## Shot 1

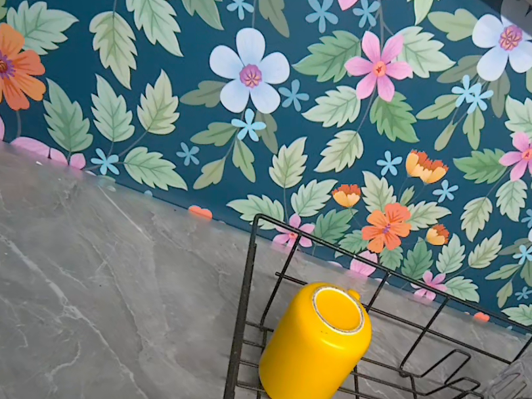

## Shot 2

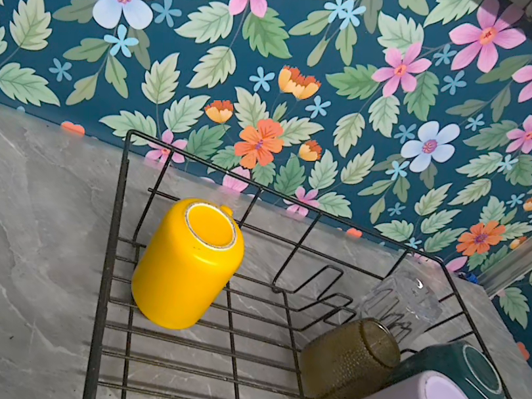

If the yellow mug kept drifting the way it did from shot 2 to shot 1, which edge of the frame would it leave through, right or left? right
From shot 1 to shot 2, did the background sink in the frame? no
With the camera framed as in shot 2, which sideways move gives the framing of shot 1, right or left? left
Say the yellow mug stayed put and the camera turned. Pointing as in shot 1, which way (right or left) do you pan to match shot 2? right
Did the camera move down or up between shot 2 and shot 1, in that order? up
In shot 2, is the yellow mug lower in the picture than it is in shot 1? no
